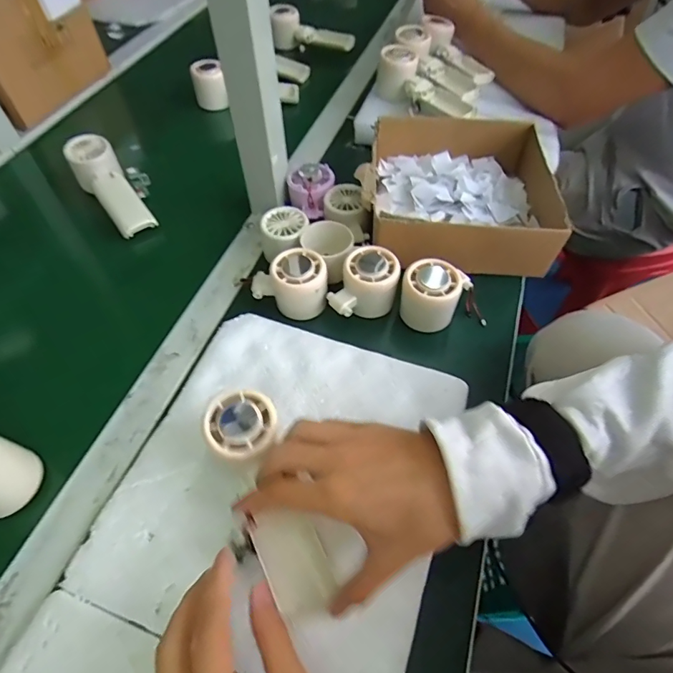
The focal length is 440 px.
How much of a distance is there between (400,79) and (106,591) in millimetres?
680

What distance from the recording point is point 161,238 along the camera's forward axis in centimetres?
81.9

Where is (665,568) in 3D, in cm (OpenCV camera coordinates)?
(25.8, 18.1, 34.7)

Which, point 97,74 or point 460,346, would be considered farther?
point 97,74

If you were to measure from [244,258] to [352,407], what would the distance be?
233 millimetres

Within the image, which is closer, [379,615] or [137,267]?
[379,615]

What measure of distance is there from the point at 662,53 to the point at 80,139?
0.730 metres

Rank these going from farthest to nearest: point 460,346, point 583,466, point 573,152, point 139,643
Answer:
point 573,152, point 460,346, point 139,643, point 583,466

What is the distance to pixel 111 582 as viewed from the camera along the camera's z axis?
322mm

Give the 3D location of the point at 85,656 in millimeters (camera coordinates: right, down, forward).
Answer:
(-168, 215, 297)

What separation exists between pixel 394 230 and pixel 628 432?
0.905 feet

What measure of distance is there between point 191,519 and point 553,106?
2.834ft

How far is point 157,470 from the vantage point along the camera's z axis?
1.211 feet

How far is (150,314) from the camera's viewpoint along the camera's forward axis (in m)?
0.853

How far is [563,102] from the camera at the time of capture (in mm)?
769

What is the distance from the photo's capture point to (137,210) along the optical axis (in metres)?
0.550

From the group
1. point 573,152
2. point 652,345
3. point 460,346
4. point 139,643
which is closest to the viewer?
point 139,643

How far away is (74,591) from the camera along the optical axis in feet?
1.048

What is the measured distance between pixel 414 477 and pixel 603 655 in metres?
0.299

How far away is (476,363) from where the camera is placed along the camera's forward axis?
1.491ft

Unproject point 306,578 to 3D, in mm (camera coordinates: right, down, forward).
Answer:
(-21, 169, 310)

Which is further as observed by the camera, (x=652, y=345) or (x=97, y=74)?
(x=97, y=74)

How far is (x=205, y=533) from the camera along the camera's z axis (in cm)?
33.9
